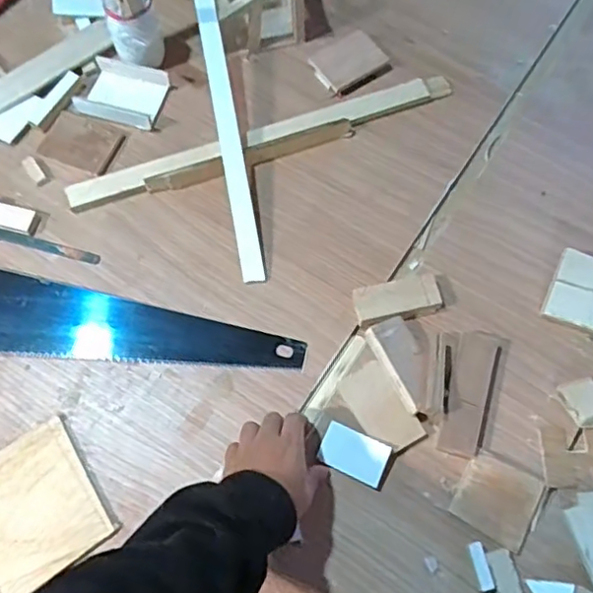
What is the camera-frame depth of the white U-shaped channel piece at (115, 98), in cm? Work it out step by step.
Edges: (72, 98), (157, 121)
Actual size across the line of sight: about 11.4 cm
Size in pixels = sqrt((157 - 72)^2 + (121 - 98)^2) = 88 px
Focal length: about 600 px
Depth = focal length * actual size / size in pixels = 600 * 11.4 / 88 = 77.7 cm
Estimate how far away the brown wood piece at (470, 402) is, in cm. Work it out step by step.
Edges: (481, 331), (453, 455)
Actual size across the line of sight: about 13.5 cm
Size in pixels = sqrt((481 - 453)^2 + (455 - 331)^2) = 127 px
Depth = focal length * actual size / size in pixels = 600 * 13.5 / 127 = 63.8 cm
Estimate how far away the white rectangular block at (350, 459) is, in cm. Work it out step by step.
Edges: (321, 439), (386, 470)
Actual size across the line of sight: about 7.4 cm
Size in pixels = sqrt((386 - 321)^2 + (470 - 439)^2) = 72 px
Depth = focal length * actual size / size in pixels = 600 * 7.4 / 72 = 61.7 cm
